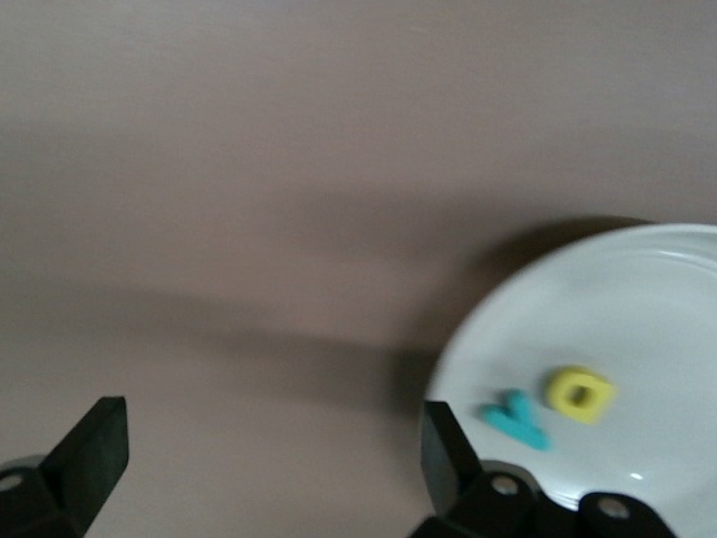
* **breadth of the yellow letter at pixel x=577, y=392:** 2.8 centimeters
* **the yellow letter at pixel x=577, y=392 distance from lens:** 24.2 centimeters
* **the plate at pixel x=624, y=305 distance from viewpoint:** 23.1 centimeters
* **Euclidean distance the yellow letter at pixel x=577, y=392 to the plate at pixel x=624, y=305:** 4.8 centimeters
